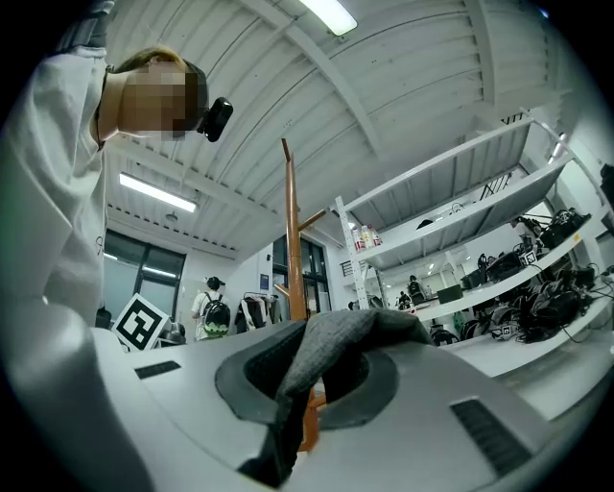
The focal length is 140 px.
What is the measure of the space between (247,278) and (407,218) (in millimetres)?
3609

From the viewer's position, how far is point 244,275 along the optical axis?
3.502 meters

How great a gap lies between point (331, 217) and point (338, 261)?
282.6cm

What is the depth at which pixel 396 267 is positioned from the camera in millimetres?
1202

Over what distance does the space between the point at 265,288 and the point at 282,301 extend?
881mm

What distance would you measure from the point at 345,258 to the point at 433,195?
6.896 meters

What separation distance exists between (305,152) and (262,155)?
20.95 inches

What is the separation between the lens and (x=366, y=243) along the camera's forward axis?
2.962 feet

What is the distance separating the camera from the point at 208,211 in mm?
2214

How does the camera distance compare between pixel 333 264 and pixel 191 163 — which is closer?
pixel 191 163

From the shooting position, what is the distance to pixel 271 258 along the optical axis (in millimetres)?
4328

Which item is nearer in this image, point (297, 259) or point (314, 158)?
point (297, 259)

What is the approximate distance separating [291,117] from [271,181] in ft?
2.907

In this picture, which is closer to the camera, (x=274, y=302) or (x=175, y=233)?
(x=175, y=233)

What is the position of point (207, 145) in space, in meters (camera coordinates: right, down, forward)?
(-1.203, -1.190, 1.286)

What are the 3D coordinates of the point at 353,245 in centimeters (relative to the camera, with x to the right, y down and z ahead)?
(28.7, -0.9, 93.8)

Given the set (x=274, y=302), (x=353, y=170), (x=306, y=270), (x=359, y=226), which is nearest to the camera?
(x=359, y=226)

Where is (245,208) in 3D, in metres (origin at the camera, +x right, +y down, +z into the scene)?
(-0.981, -0.586, 2.041)

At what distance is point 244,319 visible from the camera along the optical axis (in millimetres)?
2895

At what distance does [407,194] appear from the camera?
0.982 meters

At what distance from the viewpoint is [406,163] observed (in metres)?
1.576

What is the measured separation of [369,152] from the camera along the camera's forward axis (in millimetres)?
1621

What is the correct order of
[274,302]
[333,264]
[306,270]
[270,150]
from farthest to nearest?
[333,264], [306,270], [274,302], [270,150]
